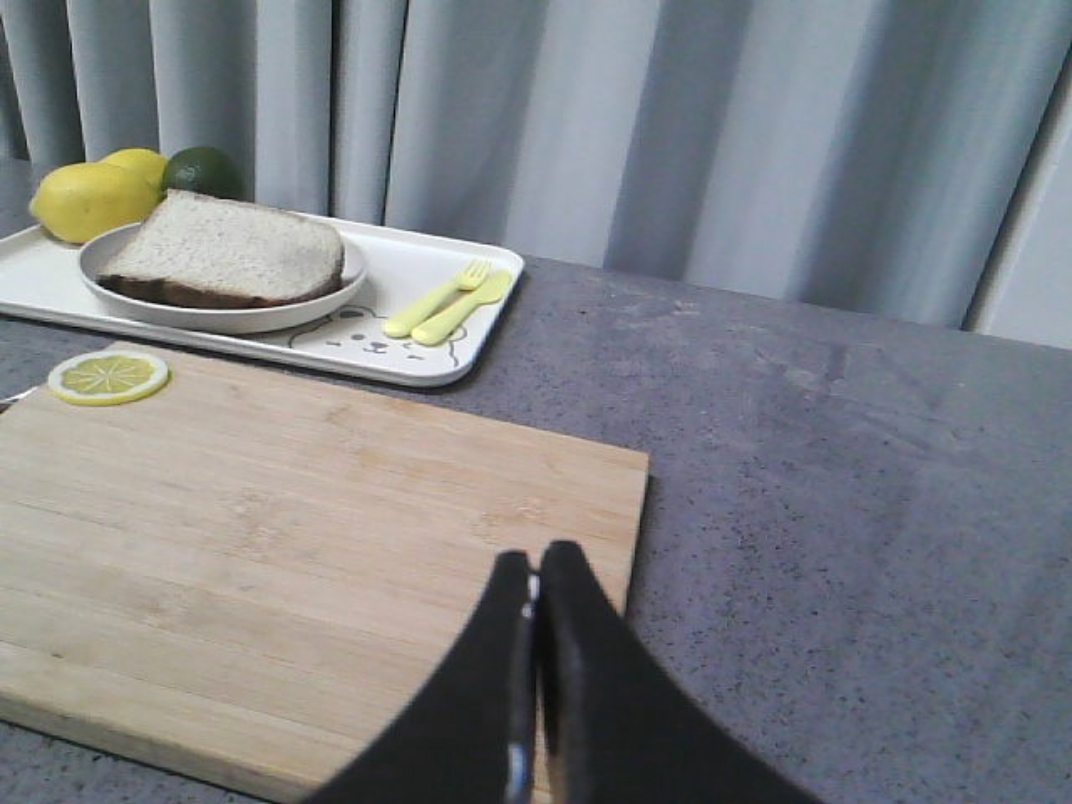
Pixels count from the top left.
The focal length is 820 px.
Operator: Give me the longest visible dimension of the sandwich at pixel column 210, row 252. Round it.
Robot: Roughly 14 cm.
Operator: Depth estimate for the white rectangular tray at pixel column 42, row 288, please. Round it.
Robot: About 57 cm.
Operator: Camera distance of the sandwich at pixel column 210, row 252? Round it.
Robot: The camera is 55 cm from the sandwich at pixel column 210, row 252.
